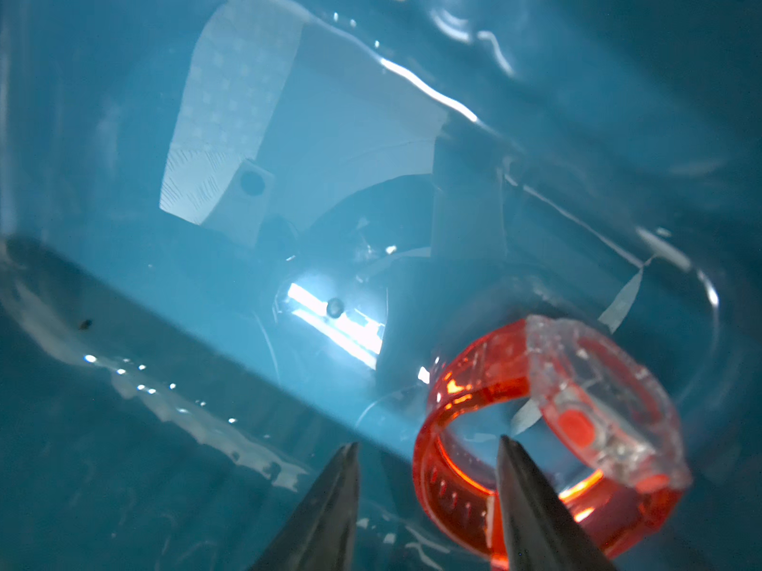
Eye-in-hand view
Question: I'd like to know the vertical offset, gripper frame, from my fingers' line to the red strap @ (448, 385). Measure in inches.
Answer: 1.0 in up

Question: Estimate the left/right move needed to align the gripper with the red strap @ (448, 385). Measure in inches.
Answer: 0.2 in right

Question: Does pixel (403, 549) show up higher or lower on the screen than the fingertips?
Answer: lower

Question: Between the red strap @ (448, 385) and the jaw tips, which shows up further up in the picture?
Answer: the red strap @ (448, 385)

